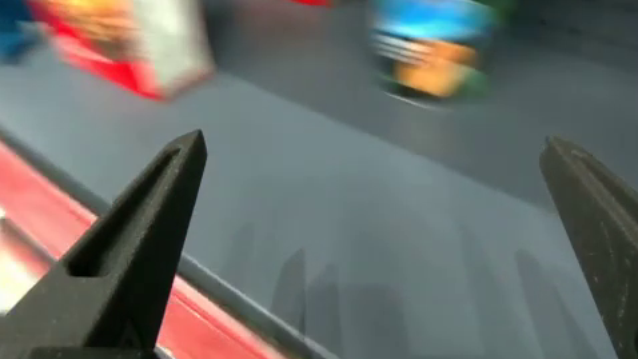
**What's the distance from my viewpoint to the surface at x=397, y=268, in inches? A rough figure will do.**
9 in

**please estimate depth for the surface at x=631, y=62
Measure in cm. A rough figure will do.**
33 cm

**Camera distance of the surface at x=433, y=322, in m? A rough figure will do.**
0.21 m

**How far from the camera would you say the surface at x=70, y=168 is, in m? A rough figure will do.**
0.27 m

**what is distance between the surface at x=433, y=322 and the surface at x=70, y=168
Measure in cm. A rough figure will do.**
22 cm

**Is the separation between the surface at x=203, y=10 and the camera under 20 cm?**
No

